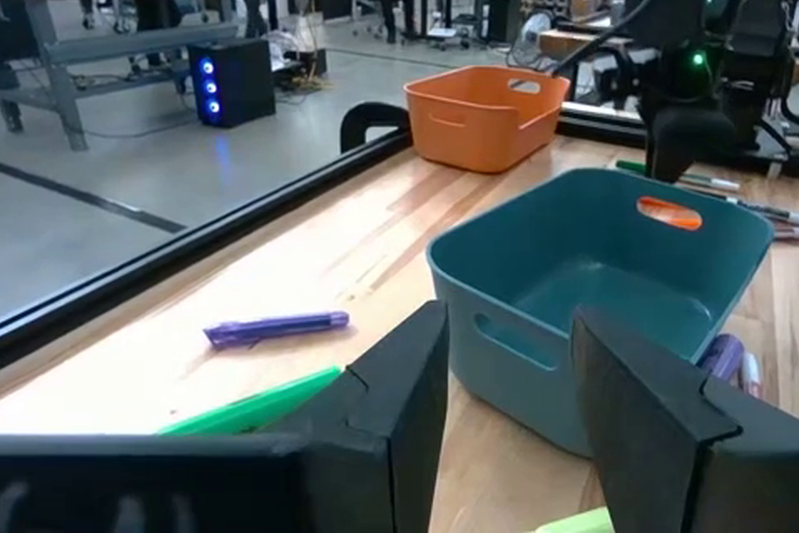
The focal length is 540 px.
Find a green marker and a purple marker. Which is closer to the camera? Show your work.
Green marker: pixel (241, 416), depth ≈ 27.1 cm
Purple marker: pixel (229, 333), depth ≈ 33.4 cm
Compare the depths: 27.1 < 33.4
Closer to the camera: green marker
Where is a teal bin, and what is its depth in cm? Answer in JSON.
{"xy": [564, 249], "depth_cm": 42.2}
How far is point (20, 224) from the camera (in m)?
2.278
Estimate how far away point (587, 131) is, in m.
0.776
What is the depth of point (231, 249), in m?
0.438
